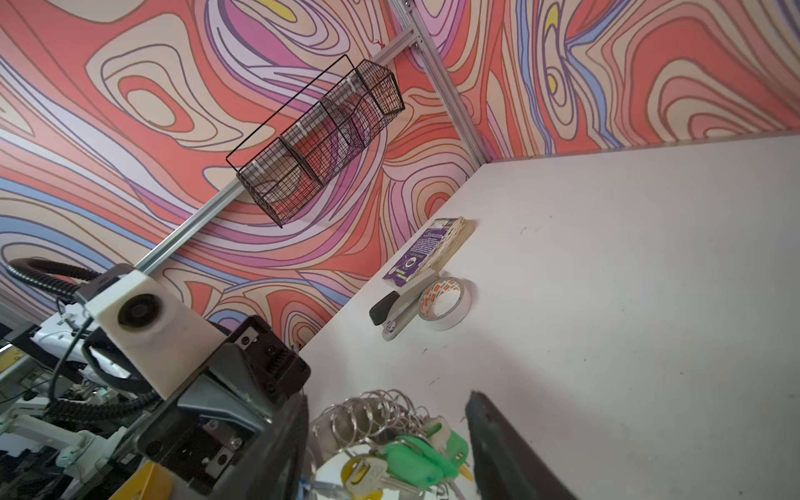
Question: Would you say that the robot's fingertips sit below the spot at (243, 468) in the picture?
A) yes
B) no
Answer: B

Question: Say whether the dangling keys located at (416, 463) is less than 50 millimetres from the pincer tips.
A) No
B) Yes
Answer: A

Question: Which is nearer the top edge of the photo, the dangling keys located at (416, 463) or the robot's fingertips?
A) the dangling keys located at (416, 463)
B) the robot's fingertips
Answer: B

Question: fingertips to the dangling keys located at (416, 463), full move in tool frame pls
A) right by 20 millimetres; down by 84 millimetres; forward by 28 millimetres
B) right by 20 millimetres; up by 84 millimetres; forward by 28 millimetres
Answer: A

